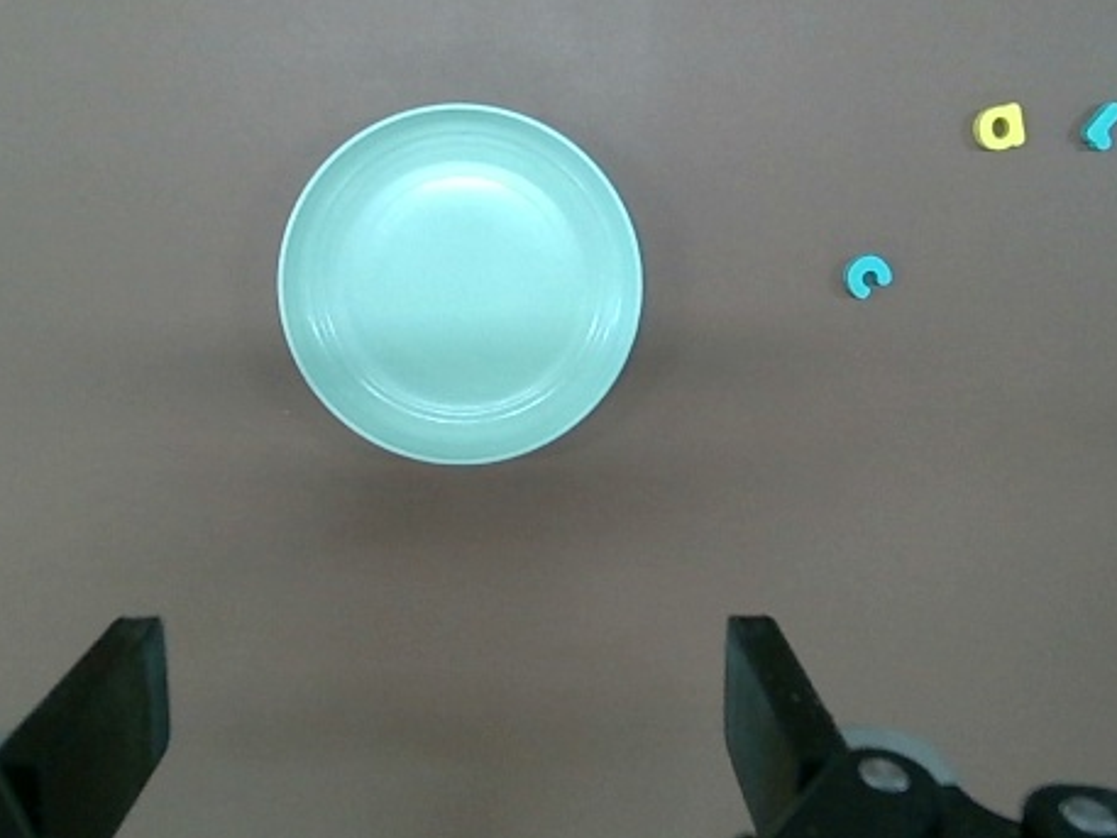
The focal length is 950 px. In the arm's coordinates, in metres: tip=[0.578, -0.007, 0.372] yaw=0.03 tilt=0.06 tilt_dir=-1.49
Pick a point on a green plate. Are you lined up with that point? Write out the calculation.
Green plate: pixel (460, 284)
Spot straight below the gripper: (488, 290)
Gap right in the picture ≈ -0.016 m
Gap up in the picture ≈ 0.003 m
Picture right, in the arm's axes = (cos(yaw), sin(yaw)) = (cos(0.03), sin(0.03)) = (1.000, 0.030)
Picture up, in the arm's axes = (-sin(yaw), cos(yaw)) = (-0.030, 1.000)
Move = gap right × picture right + gap up × picture up = -0.016 × (1.000, 0.030) + 0.003 × (-0.030, 1.000) = (-0.016, 0.003) m
Target = tip + move = (0.578, -0.007) + (-0.016, 0.003) = (0.562, -0.004) m
Distance to move = √((-0.016)² + 0.003²) = 0.016 m
Lined up (within 0.02 m)? 0.016 < 0.02, so yes
